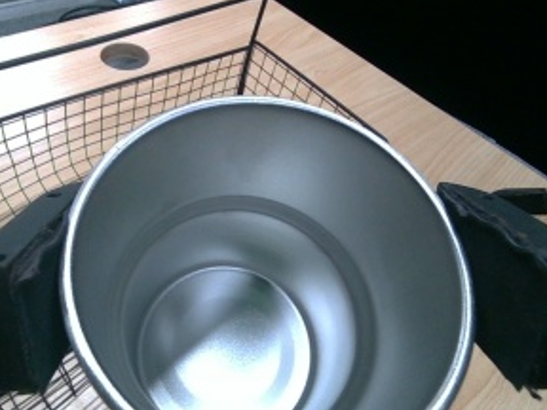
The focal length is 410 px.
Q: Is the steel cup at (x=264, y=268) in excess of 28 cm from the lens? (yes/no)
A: No.
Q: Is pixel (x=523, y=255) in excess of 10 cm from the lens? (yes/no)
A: No.
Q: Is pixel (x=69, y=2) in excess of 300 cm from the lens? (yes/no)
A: No.
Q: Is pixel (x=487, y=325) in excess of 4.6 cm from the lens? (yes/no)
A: Yes.
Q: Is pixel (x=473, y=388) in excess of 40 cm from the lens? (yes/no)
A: No.
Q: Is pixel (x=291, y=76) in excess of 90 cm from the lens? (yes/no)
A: No.
